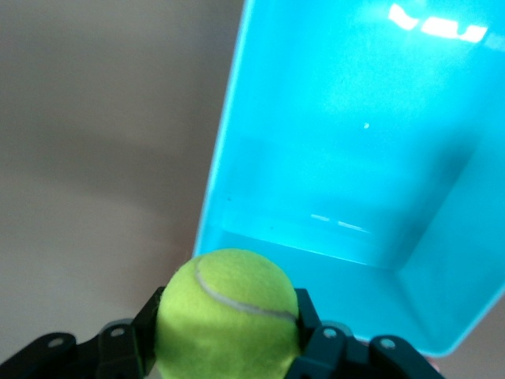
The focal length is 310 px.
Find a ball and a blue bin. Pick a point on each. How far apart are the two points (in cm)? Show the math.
Ball: pixel (226, 317), depth: about 12.3 cm
Blue bin: pixel (358, 169), depth: about 30.1 cm
Offset across the image: about 13.5 cm
Depth offset = 30.1 - 12.3 = 17.8 cm
Total distance = sqrt(offset across the image^2 + depth offset^2) = sqrt(13.5^2 + 17.8^2) = 22.3 cm
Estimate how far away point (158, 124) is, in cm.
29.1
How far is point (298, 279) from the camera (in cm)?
30.5
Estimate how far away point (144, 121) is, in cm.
29.1
